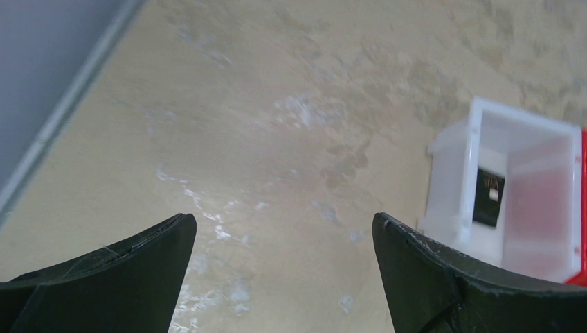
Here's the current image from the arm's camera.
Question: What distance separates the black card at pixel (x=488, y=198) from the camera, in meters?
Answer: Estimated at 0.346 m.

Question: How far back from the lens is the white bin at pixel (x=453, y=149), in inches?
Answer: Looks like 12.0 in.

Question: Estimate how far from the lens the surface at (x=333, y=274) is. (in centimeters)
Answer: Looks like 31.0 cm.

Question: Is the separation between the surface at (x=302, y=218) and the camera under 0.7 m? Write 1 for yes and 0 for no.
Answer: 1

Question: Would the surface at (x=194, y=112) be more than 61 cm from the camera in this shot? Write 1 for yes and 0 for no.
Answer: 0

